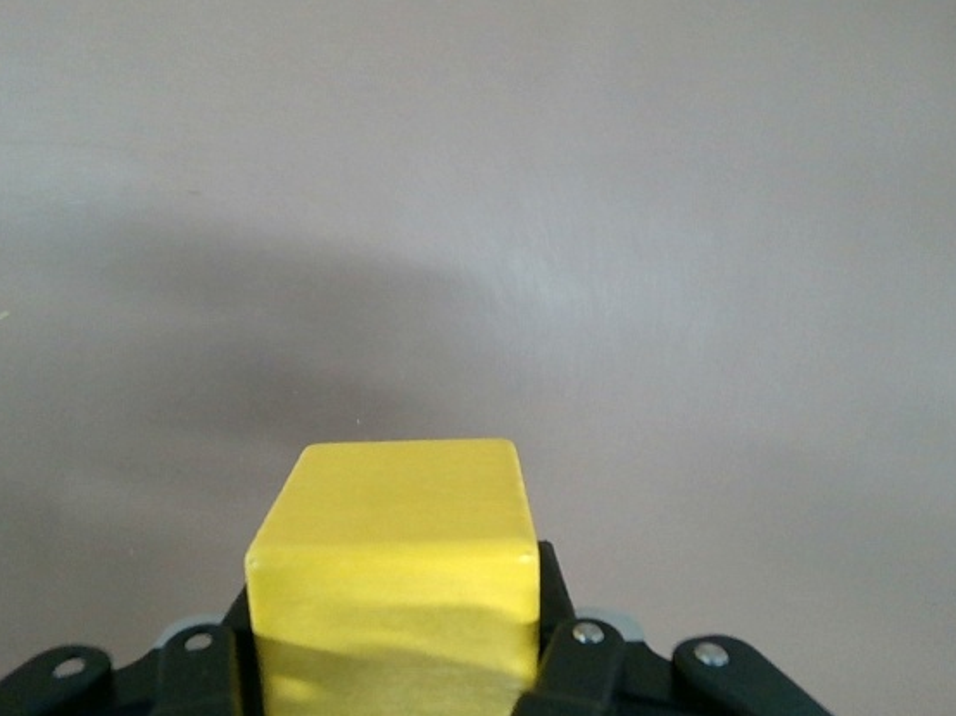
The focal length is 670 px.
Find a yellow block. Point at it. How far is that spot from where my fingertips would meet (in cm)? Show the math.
Where the fingertips would meet: pixel (410, 575), depth ≈ 16.4 cm
Yellow block: pixel (394, 549), depth ≈ 11.9 cm
Forward = object depth - fingertip depth = 11.9 - 16.4 = -4.5 cm
Right of the fingertips ≈ 0.0 cm
Down from the fingertips ≈ -2.1 cm
Straight-line distance = √(forward² + right² + down²) = √((-4.5)² + 0.0² + (-2.1)²) = 5.0 cm
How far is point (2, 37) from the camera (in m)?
0.363
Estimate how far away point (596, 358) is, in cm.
38.6
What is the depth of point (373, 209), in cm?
37.6
